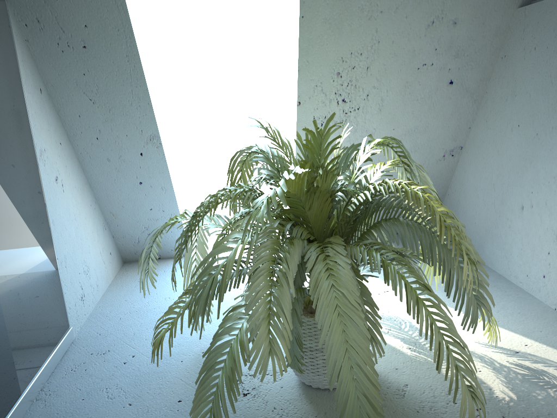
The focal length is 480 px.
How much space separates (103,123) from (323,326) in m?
1.56

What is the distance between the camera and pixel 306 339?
1519mm

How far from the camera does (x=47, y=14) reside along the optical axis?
5.97 feet

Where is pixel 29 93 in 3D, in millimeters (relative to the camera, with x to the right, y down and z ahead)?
(-971, -451, 1883)

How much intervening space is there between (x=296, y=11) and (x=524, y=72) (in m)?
1.00

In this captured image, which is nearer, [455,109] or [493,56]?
[493,56]

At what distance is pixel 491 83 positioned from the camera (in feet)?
7.55

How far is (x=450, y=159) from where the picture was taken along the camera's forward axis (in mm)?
2707

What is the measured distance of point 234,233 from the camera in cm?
133

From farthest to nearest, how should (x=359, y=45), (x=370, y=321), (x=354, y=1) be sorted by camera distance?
(x=359, y=45), (x=354, y=1), (x=370, y=321)

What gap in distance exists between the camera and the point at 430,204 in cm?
124

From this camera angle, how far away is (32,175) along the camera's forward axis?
1838 millimetres

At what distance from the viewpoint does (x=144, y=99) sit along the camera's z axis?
2.16 metres

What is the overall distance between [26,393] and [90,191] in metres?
1.16

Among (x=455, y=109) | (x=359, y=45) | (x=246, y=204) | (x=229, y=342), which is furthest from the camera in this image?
(x=455, y=109)

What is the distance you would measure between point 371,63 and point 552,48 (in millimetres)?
710

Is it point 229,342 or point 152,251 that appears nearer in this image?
point 229,342

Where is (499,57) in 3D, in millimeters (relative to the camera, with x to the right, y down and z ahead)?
(1015, -694, 2219)

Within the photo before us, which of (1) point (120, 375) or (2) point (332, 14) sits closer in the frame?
(1) point (120, 375)

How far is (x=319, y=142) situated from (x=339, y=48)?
92 centimetres

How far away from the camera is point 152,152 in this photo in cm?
240

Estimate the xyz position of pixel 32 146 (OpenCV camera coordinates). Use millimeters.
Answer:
(-949, -240, 1860)

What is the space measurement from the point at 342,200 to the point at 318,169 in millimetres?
194
